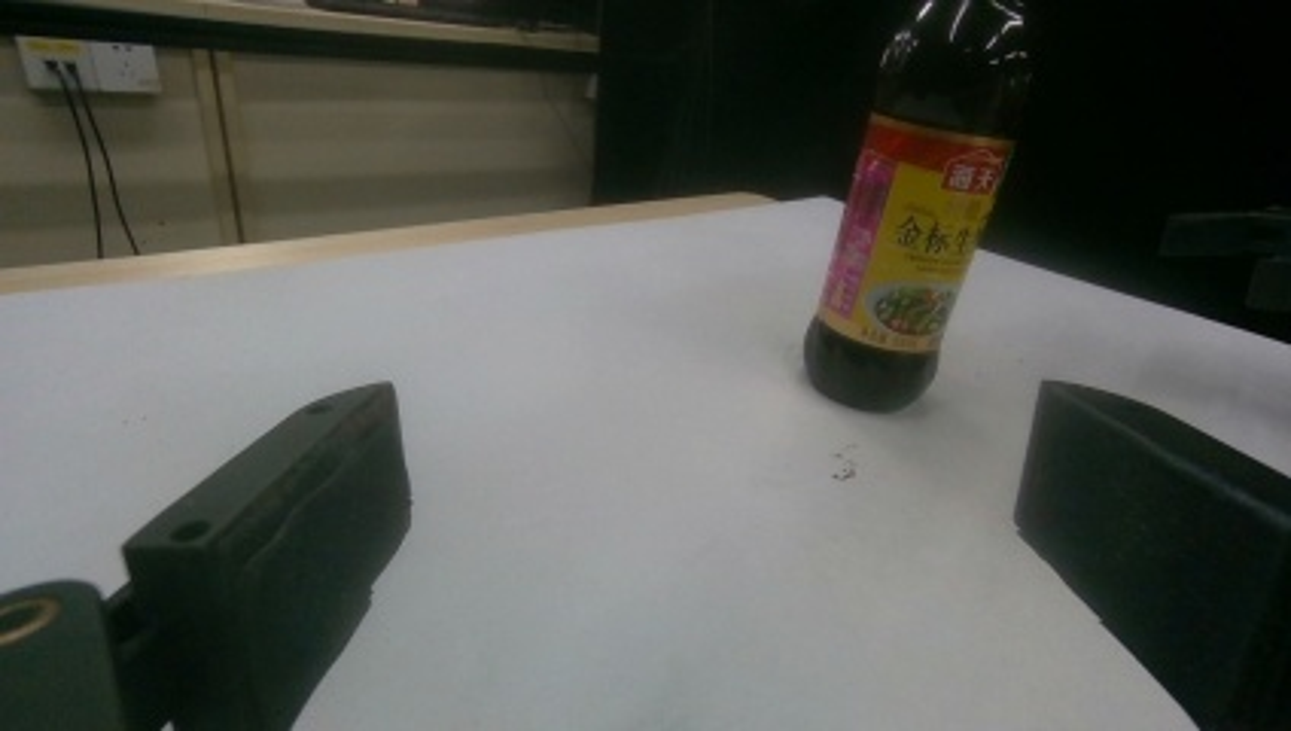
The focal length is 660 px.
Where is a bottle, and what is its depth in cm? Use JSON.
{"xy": [957, 65], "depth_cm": 24.9}
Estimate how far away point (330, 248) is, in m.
0.46
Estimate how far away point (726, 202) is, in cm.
72.6
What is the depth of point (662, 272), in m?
0.46
